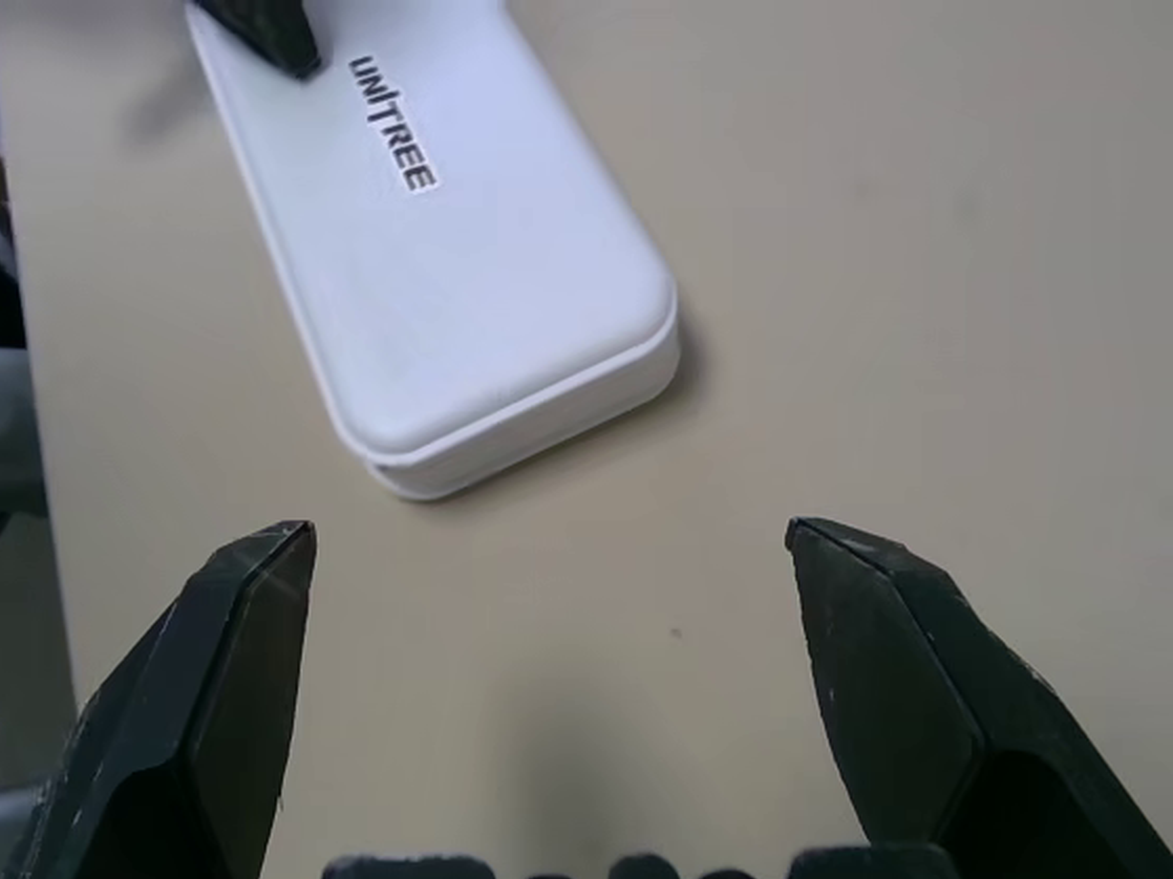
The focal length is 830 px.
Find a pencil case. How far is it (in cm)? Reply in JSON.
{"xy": [462, 252], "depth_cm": 20.3}
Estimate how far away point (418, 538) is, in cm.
20.4
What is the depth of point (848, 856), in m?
0.06
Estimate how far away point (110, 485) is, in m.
0.23
